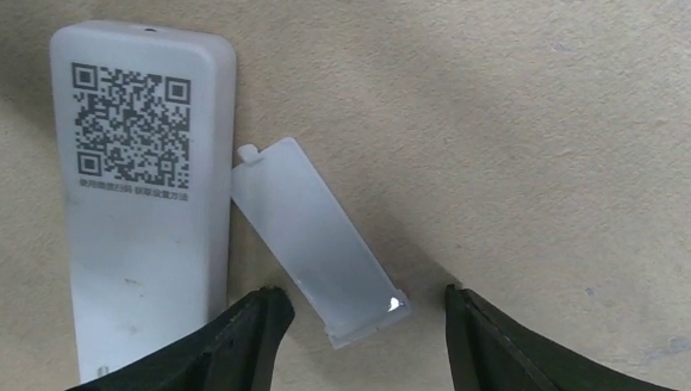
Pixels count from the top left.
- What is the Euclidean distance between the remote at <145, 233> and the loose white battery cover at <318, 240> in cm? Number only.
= 4.6
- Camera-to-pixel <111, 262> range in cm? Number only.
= 12.9
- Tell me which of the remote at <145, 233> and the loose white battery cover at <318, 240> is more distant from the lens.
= loose white battery cover
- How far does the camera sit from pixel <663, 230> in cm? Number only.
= 14.0
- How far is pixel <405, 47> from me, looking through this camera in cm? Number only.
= 12.5
